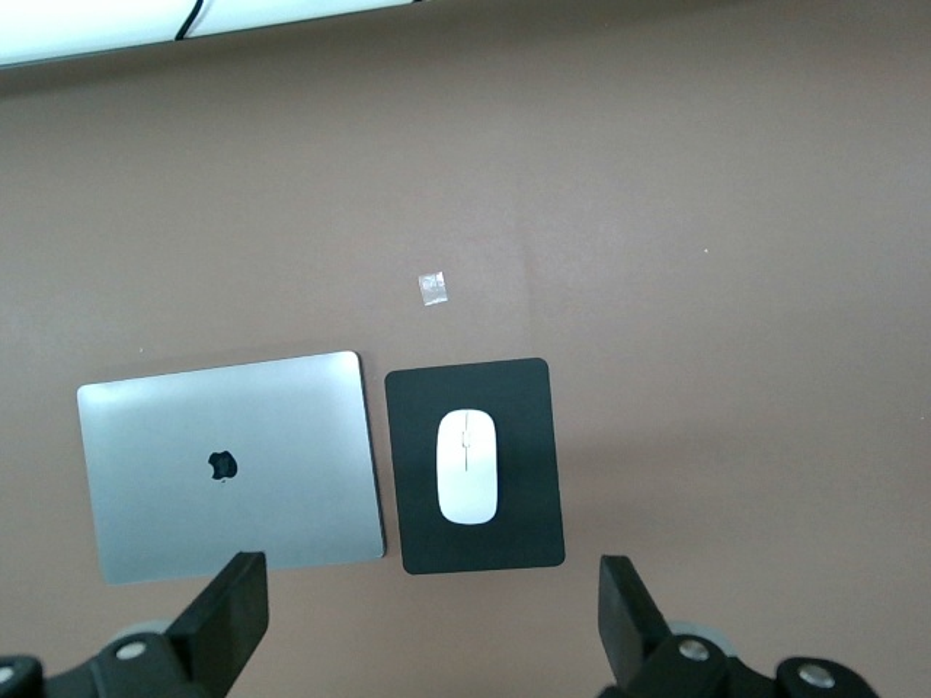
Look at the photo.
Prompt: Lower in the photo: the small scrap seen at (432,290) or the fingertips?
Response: The fingertips

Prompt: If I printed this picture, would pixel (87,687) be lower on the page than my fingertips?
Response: Yes

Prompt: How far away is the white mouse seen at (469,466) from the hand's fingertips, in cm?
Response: About 37.2 centimeters

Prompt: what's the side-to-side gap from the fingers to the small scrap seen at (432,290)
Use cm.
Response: Left by 2.7 centimeters

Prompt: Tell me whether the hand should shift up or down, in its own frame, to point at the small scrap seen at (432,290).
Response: Up

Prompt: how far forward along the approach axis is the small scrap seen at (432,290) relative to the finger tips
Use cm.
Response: About 40.0 centimeters

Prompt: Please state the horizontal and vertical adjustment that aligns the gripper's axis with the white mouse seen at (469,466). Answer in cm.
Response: Right by 0.9 centimeters, then down by 7.5 centimeters

